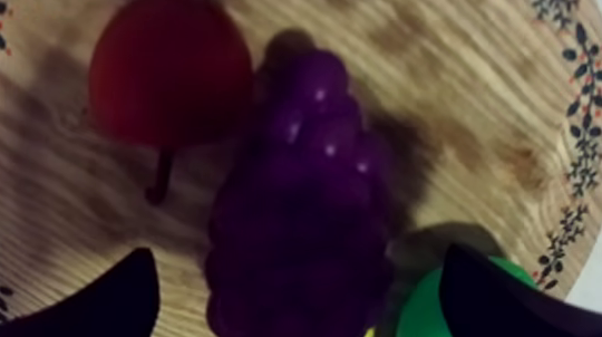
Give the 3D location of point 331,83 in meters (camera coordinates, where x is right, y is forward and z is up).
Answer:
(0.009, 0.119, 0.024)

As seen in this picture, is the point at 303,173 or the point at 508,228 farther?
the point at 508,228

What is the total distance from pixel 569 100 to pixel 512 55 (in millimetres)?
36

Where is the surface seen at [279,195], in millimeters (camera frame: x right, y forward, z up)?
(-6, 115, -7)

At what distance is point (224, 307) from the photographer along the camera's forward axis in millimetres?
124

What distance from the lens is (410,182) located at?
0.572 feet

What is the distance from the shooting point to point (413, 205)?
0.178 metres

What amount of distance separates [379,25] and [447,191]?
76mm

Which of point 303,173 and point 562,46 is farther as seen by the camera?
point 562,46

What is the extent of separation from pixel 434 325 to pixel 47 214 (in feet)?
0.539

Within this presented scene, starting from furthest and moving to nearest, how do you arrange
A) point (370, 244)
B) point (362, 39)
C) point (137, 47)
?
point (362, 39)
point (370, 244)
point (137, 47)

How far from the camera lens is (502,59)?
0.153 meters

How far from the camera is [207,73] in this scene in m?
0.109

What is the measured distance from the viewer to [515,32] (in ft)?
0.484

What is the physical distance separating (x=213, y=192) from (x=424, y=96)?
9.0 centimetres

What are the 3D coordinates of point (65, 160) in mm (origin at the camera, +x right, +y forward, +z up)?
(-95, 156, 3)

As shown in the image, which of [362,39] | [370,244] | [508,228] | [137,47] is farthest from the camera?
[508,228]

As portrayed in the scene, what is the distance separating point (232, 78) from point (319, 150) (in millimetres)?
30

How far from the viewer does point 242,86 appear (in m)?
0.117

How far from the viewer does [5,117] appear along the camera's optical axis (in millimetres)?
143

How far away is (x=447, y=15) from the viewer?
0.146 metres

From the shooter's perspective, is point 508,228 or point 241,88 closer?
point 241,88

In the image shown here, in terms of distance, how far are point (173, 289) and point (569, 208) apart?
19.1 centimetres
